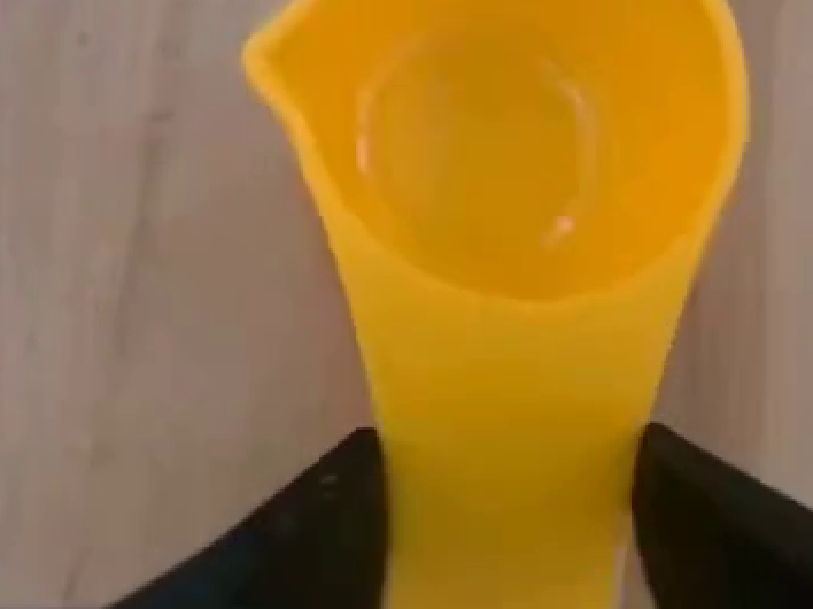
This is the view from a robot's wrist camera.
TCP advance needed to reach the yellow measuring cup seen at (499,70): 3.8 cm
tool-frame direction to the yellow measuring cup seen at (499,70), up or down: up
